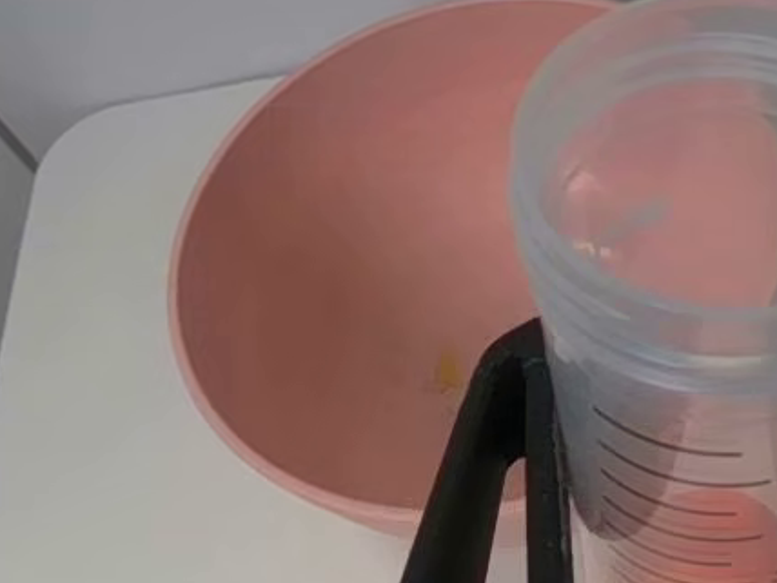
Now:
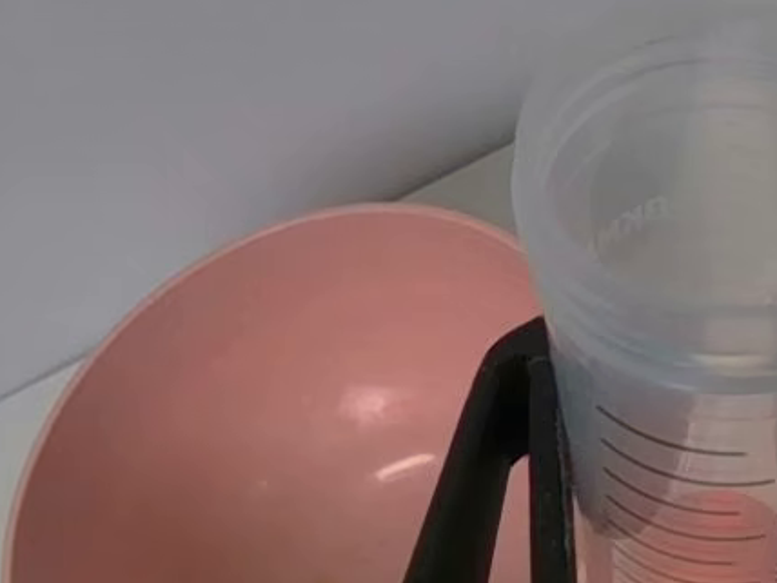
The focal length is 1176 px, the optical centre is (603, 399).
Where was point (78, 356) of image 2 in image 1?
[273, 75]
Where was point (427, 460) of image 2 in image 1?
hidden
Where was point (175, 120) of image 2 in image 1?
out of view
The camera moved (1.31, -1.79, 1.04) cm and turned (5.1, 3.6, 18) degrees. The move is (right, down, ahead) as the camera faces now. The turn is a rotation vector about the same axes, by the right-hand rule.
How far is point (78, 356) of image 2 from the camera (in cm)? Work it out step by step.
Same point in image 1: (273, 75)
Lens distortion: small
Corrected for the turn = (273, 75) rotated by (-5.1, -3.6, -18) degrees = (130, 307)
Disparity in x = 130 − 78 = 52 px
Pixels from centre = 130 − 603 = -473 px
Depth = (focal length × move right − pixels from centre × move ahead) / disparity = (1176 × 1.31 − (-473) × 1.04) / 52 = (1540.56 − (-491.92)) / 52 = 2032.48 / 52 = 39.1 cm
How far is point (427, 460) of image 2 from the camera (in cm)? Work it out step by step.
Same point in image 1: hidden, so can't triangulate
Depth by eye ≈ 33.2 cm
